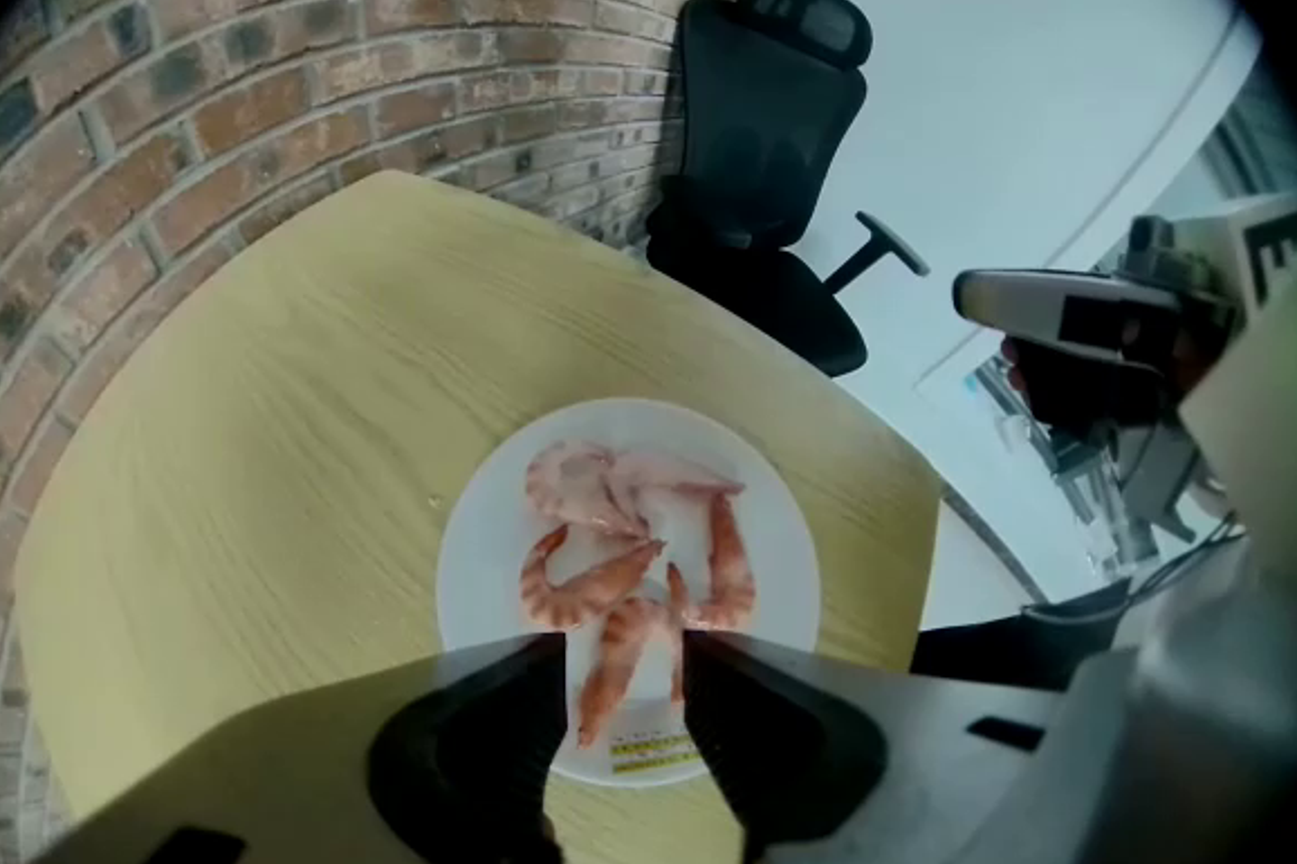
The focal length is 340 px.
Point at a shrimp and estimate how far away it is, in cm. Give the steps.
Pixel: (568, 488)
Opposite edges: (581, 524), (601, 448)
Span in the image = √((601 − 581)² + (524 − 448)²) = 79 px
Actual span ≈ 3.4 cm
Depth = focal length × actual span / span in the image = 340 × 3.4 / 79 = 14.6 cm
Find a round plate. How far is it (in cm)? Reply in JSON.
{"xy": [645, 748], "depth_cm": 10.1}
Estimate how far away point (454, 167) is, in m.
0.341
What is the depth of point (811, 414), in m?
0.187
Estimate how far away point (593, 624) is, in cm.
12.1
